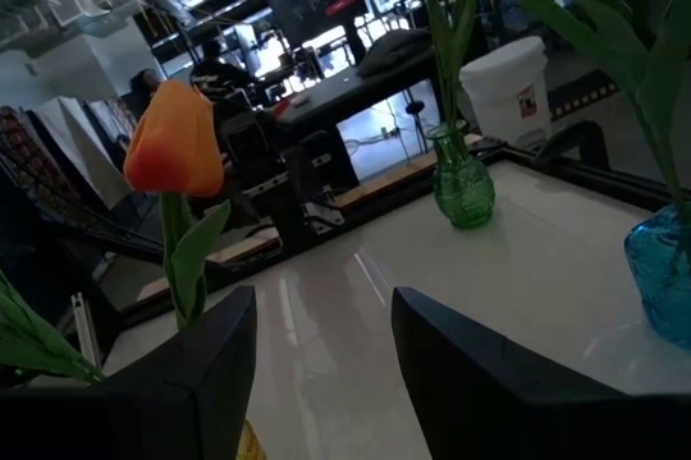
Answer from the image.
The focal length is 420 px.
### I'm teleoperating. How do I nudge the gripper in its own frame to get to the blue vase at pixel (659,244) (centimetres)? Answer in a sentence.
Using the gripper's own axes, the move from the fingertips to the blue vase at pixel (659,244) is 24.3 cm right, 5.2 cm down and 16.5 cm forward.

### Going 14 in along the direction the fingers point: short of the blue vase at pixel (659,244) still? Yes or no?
no

